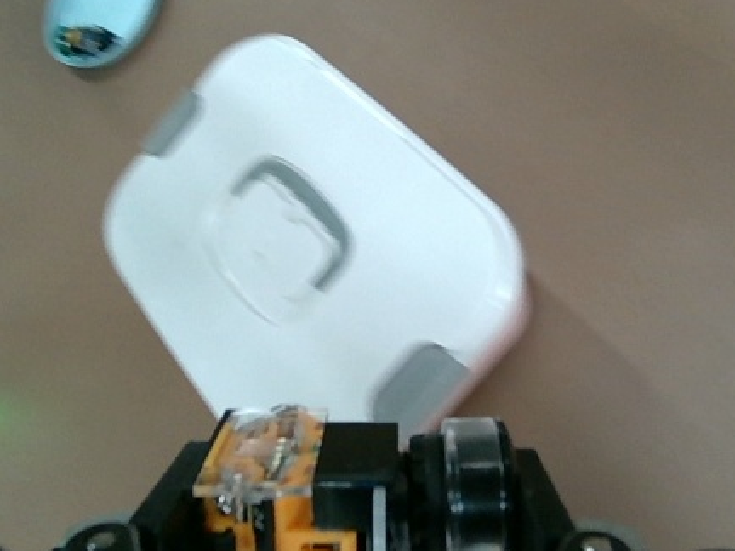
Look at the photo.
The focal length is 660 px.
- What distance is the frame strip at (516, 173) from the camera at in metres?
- No frame strip in this image
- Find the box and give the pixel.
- (313, 276)
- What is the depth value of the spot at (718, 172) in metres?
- 0.495 m
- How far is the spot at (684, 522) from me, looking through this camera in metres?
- 0.464 m
